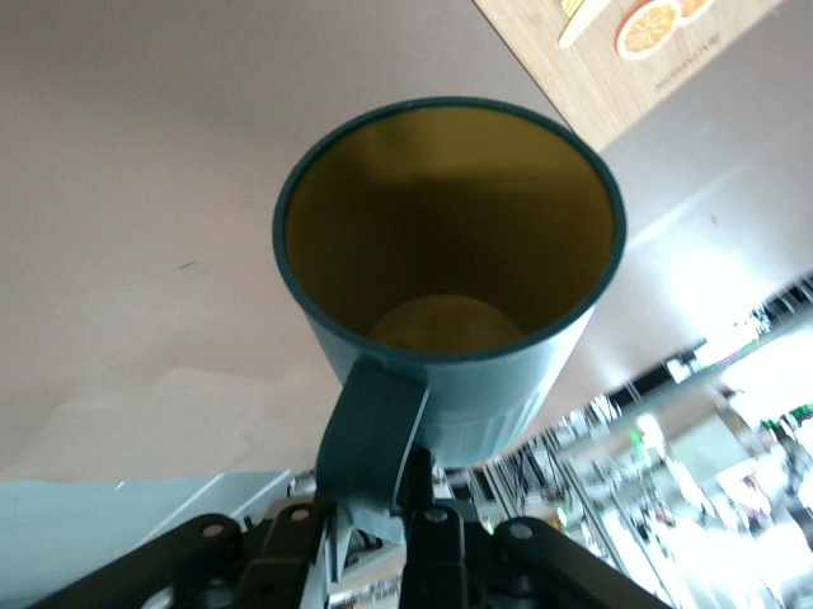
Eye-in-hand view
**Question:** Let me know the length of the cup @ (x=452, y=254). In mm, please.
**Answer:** Looks like 110 millimetres.

